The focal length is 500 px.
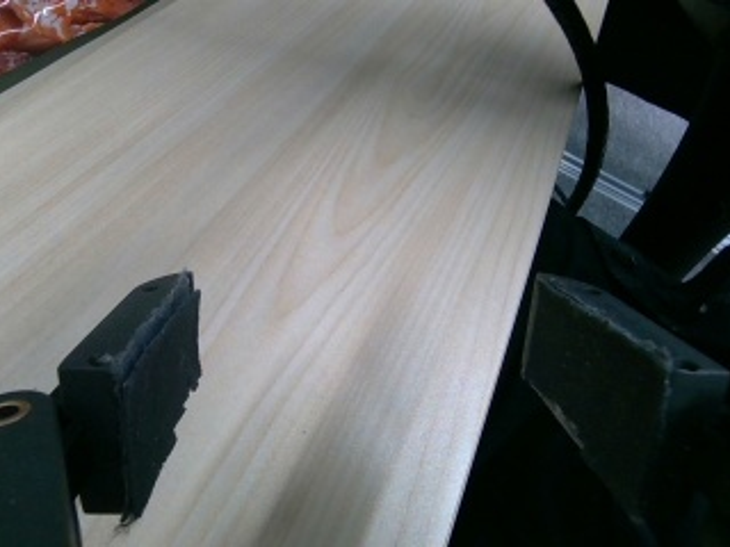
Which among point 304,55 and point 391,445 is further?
point 304,55

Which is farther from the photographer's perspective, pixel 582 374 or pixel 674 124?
pixel 674 124

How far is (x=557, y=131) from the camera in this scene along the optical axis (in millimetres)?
253

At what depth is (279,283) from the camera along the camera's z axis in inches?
6.26

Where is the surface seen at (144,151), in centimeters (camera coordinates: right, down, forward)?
(-7.9, -4.4, 17.1)

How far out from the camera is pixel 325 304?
16.0 centimetres

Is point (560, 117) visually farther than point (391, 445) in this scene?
Yes

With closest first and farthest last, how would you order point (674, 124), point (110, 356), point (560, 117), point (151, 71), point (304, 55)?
point (110, 356), point (151, 71), point (304, 55), point (560, 117), point (674, 124)

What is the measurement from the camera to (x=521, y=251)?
200mm

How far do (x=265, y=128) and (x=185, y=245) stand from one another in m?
0.065

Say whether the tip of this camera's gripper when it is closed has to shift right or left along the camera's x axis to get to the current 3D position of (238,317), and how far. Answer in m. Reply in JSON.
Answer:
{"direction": "left", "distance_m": 0.038}

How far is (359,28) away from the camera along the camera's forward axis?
0.835 ft

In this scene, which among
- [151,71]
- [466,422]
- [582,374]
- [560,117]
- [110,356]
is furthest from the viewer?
[560,117]

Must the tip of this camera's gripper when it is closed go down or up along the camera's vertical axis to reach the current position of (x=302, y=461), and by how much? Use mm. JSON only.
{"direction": "down", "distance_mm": 43}

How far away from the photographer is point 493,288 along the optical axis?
0.185 m

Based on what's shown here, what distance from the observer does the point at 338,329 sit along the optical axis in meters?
0.157

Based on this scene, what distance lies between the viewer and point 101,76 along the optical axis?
18.5cm

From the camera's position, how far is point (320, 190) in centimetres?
18.6

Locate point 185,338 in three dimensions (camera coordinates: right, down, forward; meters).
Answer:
(-0.033, 0.012, 0.089)

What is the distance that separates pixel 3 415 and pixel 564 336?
0.291 feet

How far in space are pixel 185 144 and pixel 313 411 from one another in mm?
108

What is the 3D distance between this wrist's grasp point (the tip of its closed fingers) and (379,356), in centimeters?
4.6

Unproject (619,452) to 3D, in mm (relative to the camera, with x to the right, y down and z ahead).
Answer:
(38, 27, 78)

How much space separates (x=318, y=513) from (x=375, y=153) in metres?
0.138

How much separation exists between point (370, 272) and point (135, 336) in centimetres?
10.9

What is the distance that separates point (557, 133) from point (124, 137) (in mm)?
199

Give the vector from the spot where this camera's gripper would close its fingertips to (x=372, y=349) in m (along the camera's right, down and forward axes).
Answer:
(0.003, 0.016, 0.043)
